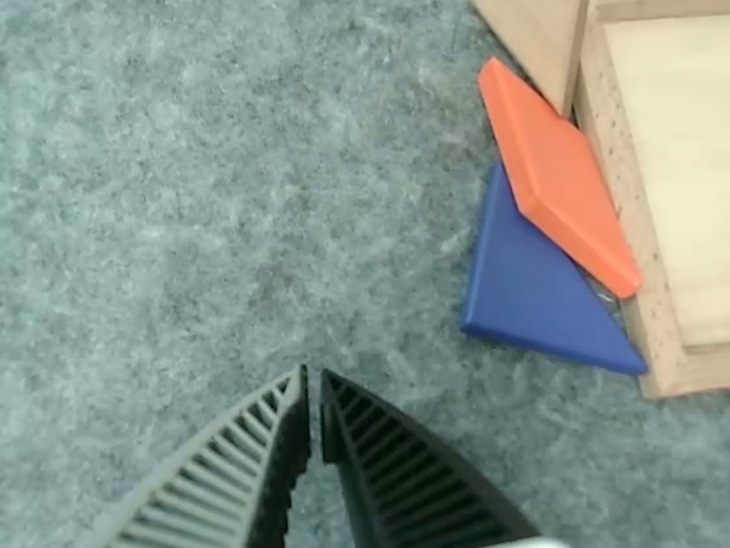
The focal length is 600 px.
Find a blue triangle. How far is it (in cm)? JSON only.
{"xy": [531, 300], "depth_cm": 14.8}
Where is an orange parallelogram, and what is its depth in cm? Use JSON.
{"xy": [552, 166], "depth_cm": 15.1}
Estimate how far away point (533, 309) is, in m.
0.148
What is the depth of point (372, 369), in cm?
15.2
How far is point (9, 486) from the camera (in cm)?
14.1
